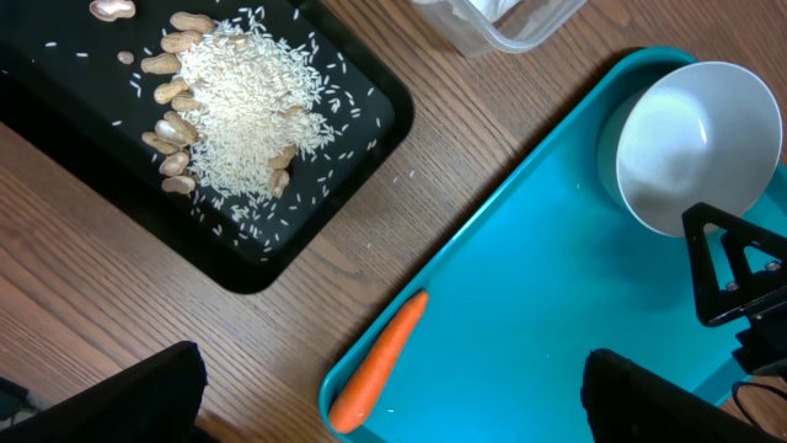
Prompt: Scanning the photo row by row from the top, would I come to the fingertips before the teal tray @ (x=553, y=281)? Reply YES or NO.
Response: NO.

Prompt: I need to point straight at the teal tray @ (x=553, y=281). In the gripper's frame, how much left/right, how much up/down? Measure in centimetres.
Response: 13.7 centimetres to the right; 12.3 centimetres down.

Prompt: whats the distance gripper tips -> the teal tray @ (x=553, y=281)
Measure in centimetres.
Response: 28.3 centimetres.

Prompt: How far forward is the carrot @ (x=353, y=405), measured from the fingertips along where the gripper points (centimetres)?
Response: 15.3 centimetres.

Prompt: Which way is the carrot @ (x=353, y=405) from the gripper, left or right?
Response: Left.

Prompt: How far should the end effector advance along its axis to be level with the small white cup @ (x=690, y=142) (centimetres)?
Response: 24.3 centimetres.

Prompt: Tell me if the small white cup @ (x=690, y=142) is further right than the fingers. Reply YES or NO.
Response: YES.

